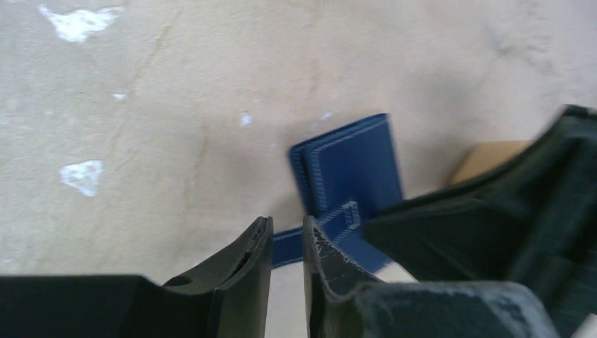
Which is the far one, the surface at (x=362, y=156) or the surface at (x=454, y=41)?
surface at (x=454, y=41)
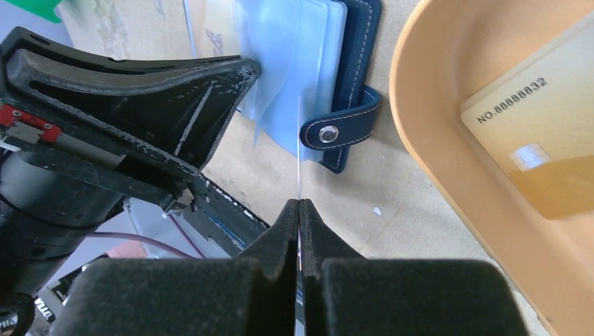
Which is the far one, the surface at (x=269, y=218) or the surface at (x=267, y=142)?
surface at (x=269, y=218)
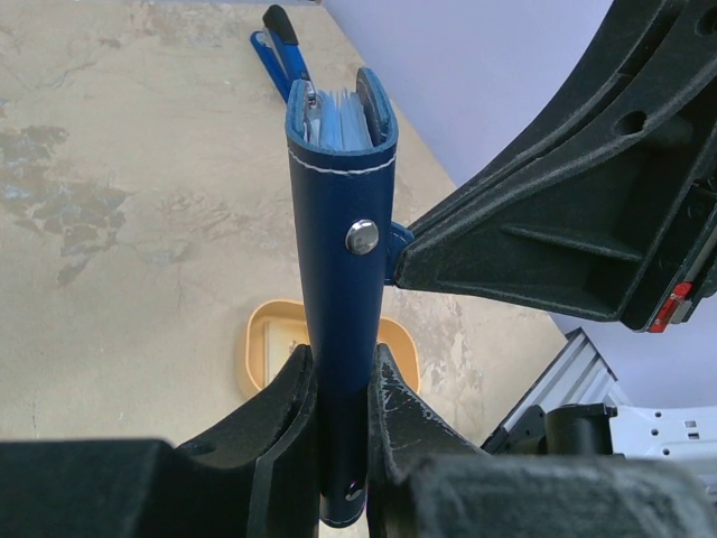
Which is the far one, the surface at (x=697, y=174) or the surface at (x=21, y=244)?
surface at (x=21, y=244)
